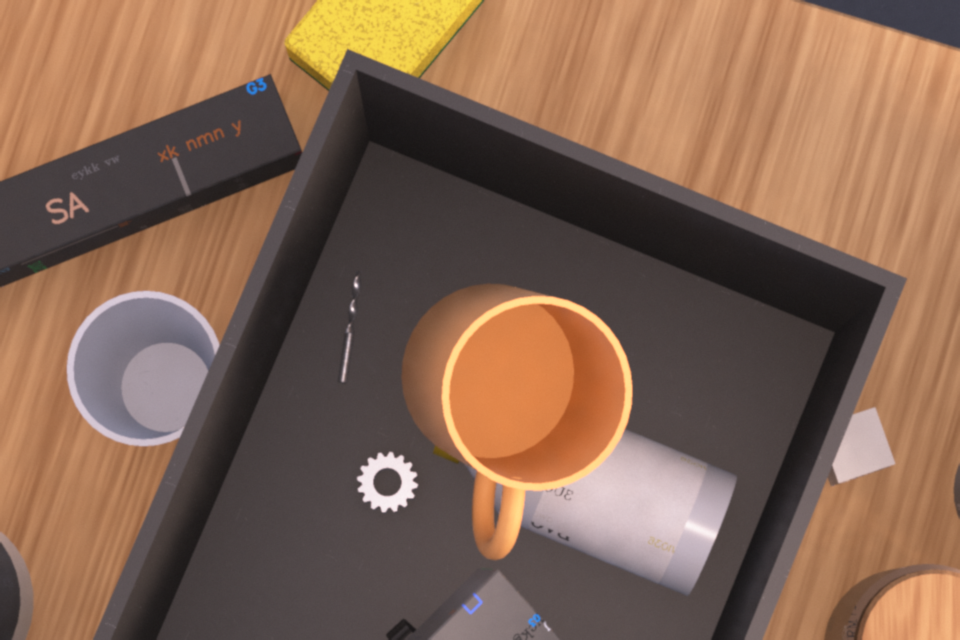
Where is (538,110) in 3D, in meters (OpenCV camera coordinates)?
(0.029, -0.103, 1.358)

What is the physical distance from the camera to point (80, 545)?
1.331 m

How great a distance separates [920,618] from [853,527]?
0.110 meters

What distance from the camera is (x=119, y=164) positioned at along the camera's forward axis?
4.301ft

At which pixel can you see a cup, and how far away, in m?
(140, 366), 1.337 m

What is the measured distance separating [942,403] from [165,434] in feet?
1.235

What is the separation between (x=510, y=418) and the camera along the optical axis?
126.5 cm

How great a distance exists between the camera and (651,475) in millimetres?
1274

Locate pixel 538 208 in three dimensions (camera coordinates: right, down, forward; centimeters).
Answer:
(2.9, -5.4, 134.2)

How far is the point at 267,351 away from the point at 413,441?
92 millimetres

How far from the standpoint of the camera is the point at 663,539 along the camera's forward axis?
127.1 cm

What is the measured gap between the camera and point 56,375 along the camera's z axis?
134.1 centimetres

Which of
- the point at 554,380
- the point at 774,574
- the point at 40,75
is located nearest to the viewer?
the point at 774,574

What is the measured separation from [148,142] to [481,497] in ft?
0.786

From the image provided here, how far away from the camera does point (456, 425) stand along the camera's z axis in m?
1.260

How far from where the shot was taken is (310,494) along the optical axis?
1331 mm

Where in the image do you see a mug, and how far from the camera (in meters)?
(516,395), 1.265 meters

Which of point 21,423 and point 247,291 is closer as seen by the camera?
point 247,291

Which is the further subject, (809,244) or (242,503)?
(242,503)
